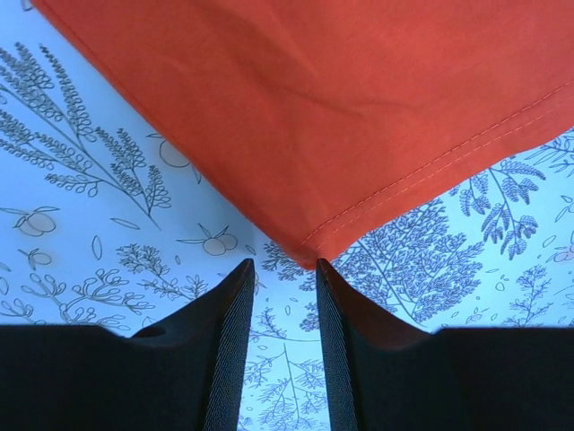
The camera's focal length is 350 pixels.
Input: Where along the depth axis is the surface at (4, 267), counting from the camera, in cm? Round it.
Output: 14 centimeters
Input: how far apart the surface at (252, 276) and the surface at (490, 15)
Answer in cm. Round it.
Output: 11 centimeters
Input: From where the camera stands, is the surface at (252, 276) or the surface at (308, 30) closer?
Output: the surface at (308, 30)
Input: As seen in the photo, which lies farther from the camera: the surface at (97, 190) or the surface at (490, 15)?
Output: the surface at (97, 190)
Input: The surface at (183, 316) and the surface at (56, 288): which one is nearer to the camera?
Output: the surface at (183, 316)
